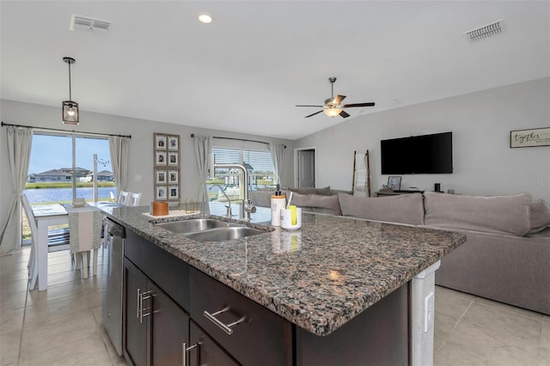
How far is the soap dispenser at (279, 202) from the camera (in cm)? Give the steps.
Edge pixels: (278, 183), (278, 226)
Real span: about 23.1 cm
Span in pixels = 226 - 183 = 43 px
Focal length: about 260 px
Depth = focal length * real span / span in pixels = 260 * 23.1 / 43 = 139.7 cm
